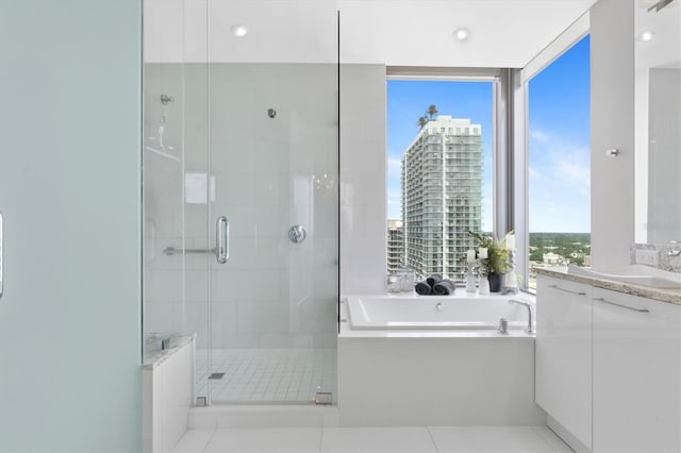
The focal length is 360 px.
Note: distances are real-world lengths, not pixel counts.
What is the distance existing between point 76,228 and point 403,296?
2.36 meters

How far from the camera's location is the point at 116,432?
146cm

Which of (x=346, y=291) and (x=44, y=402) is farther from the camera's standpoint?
(x=346, y=291)

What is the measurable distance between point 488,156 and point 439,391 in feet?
7.55

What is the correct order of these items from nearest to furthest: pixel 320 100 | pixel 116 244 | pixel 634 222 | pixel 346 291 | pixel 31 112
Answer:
1. pixel 31 112
2. pixel 116 244
3. pixel 634 222
4. pixel 320 100
5. pixel 346 291

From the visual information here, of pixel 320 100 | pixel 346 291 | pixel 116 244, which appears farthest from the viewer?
pixel 346 291

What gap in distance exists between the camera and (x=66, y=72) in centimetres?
119

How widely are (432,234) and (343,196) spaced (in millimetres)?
931

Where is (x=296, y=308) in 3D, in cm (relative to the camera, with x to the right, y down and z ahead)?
(-29, 54, 238)

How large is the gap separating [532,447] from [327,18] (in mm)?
2778

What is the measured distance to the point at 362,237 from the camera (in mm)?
3129

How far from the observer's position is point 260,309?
2.45 m

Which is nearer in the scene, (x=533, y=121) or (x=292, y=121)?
(x=292, y=121)

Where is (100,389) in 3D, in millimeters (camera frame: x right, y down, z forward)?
(-914, 622, 1384)

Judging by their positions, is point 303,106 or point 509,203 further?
point 509,203

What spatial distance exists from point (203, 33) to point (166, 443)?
7.83 ft

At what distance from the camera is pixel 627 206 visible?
6.83ft

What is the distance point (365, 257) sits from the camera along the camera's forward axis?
123 inches

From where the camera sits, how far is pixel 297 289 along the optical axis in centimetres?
238

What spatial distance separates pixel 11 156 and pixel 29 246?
0.85 feet

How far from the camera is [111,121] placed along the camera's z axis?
147 cm

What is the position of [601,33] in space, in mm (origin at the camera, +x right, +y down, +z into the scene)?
(1654, -1223, 2301)

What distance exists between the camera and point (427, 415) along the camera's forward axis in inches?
76.7
